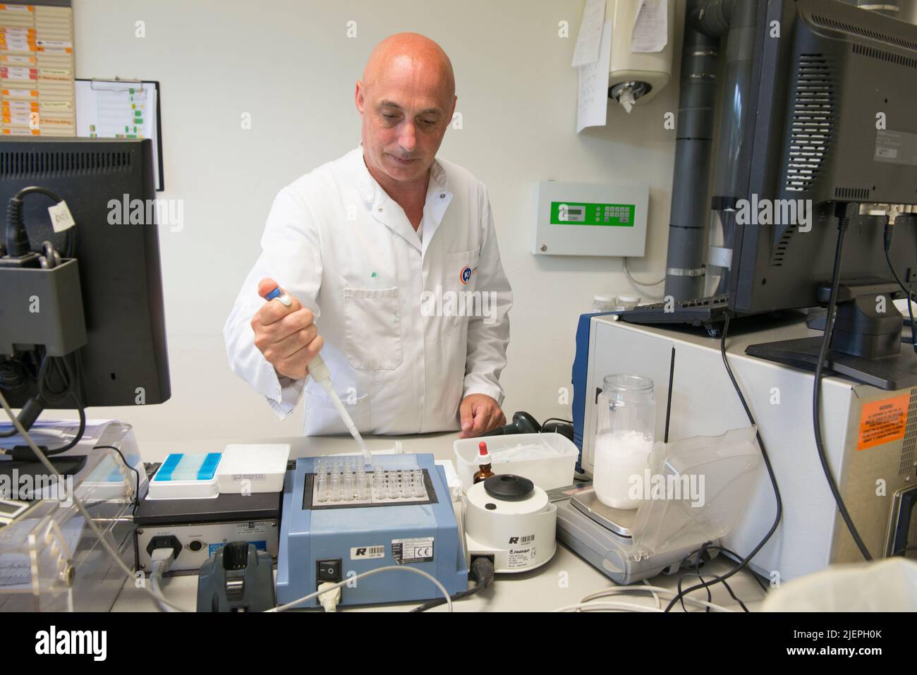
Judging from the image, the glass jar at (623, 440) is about 0.17 m long.
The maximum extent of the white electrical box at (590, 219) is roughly 0.28 m.
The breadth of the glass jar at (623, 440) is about 0.07 m.
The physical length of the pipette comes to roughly 0.26 m.
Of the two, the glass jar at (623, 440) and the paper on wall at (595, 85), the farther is the paper on wall.
